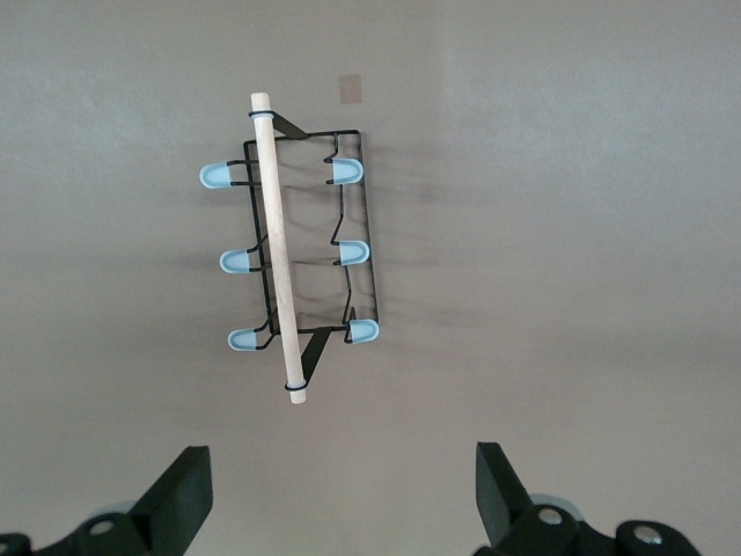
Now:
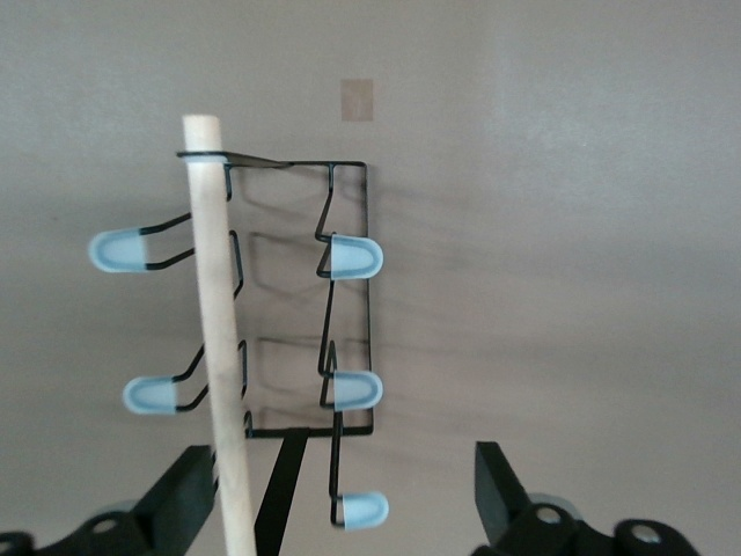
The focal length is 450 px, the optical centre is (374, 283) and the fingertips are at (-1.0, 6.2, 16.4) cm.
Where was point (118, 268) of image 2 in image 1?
[215, 186]
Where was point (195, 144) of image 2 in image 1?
[257, 107]
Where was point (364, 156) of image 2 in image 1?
[358, 126]
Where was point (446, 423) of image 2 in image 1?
[431, 318]
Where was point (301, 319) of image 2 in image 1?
[322, 245]
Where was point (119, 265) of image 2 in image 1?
[216, 184]
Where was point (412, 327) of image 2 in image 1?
[401, 246]
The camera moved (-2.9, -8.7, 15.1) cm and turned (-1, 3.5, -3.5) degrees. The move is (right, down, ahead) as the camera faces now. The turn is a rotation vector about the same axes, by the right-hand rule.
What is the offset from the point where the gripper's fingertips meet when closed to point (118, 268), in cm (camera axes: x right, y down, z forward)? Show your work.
Match in image 1: (215, 186)
Lens distortion: small
With the camera's turn undone = (215, 186) rotated by (1, -3.5, 3.5) degrees = (189, 165)
Disparity in y = 165 − 268 = -103 px
Pixels from centre = 165 − 283 = -118 px
Depth = (focal length × move down − pixels from centre × move ahead) ÷ disparity = (450 × (-8.7) − (-118) × 15.1) ÷ (-103) = (-3915 − (-1781.8)) ÷ (-103) = -2133.2 ÷ (-103) = 20.7 cm
Right of the camera = (x − centre x) × depth ÷ focal length = (118 − 374) × 20.7 ÷ 450 = -11.8 cm
Down from the camera = (y − centre y) × depth ÷ focal length = (268 − 283) × 20.7 ÷ 450 = -0.7 cm
Offset = (right, down, depth) − fingertips = (-11.8, -0.7, 20.7) − (-1.0, 6.2, 16.4) = (-10.8, -6.9, 4.3) cm
Would closing now pinch that exact spot? no
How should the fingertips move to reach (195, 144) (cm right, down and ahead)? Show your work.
Match in image 1: (257, 107)
Lens distortion: small
With the camera's turn undone = (257, 107) rotated by (1, -3.5, 3.5) degrees = (238, 87)
Disparity in y = 87 − 144 = -57 px
Pixels from centre = 87 − 283 = -196 px
Depth = (focal length × move down − pixels from centre × move ahead) ÷ disparity = (450 × (-8.7) − (-196) × 15.1) ÷ (-57) = (-3915 − (-2959.6)) ÷ (-57) = -955.4 ÷ (-57) = 16.8 cm
Right of the camera = (x − centre x) × depth ÷ focal length = (195 − 374) × 16.8 ÷ 450 = -6.7 cm
Down from the camera = (y − centre y) × depth ÷ focal length = (144 − 283) × 16.8 ÷ 450 = -5.2 cm
Offset = (right, down, depth) − fingertips = (-6.7, -5.2, 16.8) − (-1.0, 6.2, 16.4) = (-5.7, -11.4, 0.4) cm
Would closing now pinch that exact spot? no
